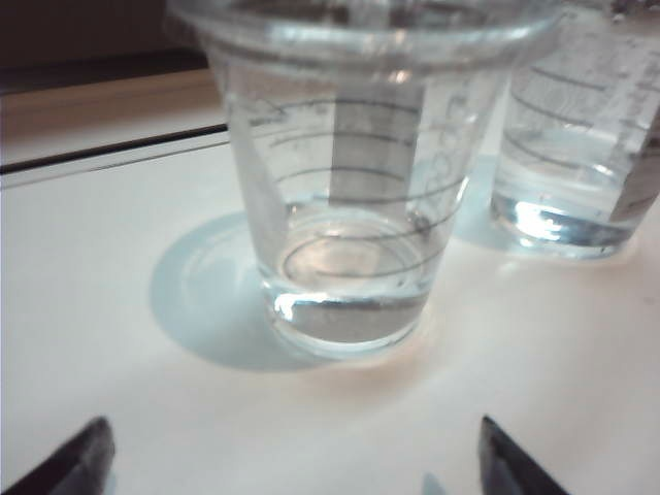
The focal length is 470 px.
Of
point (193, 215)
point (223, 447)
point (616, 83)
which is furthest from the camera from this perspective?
point (193, 215)

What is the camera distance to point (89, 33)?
33.9 centimetres

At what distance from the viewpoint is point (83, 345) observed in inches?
6.25

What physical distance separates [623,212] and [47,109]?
356 millimetres

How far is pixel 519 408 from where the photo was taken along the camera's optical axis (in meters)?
0.148

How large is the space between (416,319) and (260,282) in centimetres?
6.3

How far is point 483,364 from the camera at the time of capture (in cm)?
16.2

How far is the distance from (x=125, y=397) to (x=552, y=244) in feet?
0.608

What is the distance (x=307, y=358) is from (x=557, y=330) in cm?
9.5

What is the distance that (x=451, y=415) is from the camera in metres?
0.145

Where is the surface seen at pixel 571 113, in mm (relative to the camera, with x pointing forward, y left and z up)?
(181, -89, 52)

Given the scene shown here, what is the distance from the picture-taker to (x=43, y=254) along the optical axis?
198mm

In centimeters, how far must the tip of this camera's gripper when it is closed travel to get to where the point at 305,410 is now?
4.9

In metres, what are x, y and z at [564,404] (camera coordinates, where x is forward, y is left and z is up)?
(0.150, -0.072, -0.050)

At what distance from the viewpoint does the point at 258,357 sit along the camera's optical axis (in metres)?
0.159

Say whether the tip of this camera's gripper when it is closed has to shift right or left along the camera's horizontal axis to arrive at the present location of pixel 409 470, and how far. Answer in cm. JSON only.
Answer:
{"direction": "right", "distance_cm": 2.9}

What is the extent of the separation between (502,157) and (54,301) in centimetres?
19.7

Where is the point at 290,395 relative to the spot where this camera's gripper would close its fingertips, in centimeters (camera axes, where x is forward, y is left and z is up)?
(5.2, 0.6, -0.8)

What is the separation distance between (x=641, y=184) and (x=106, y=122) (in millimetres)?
311

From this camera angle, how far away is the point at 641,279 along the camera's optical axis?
0.679ft

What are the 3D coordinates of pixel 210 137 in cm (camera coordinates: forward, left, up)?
(30.6, 8.3, 7.3)

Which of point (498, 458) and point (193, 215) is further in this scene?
point (193, 215)

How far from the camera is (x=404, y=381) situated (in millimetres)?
154

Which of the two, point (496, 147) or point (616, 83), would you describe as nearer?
point (616, 83)

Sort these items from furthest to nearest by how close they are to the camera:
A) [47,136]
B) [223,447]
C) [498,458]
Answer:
[47,136] → [223,447] → [498,458]
